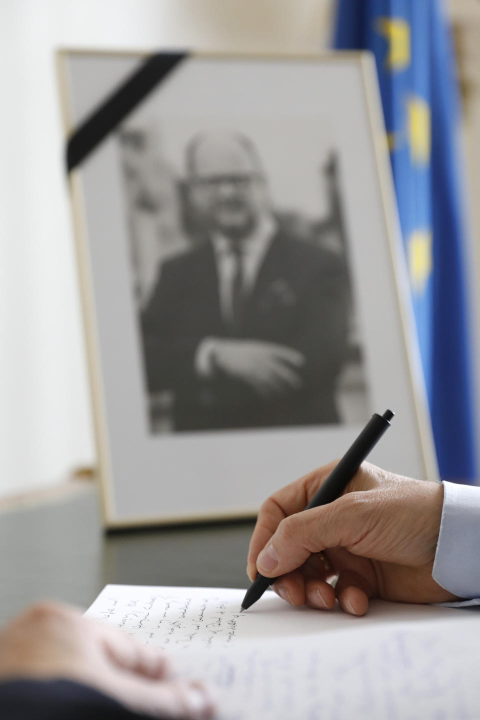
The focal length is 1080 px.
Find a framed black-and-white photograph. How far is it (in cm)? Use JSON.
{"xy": [236, 274], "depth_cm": 86.4}
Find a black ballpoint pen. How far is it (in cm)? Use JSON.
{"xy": [332, 486], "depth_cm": 61.2}
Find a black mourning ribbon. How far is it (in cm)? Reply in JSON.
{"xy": [119, 106], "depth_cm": 88.1}
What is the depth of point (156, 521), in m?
0.80
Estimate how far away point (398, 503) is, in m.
0.59
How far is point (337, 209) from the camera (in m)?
0.91
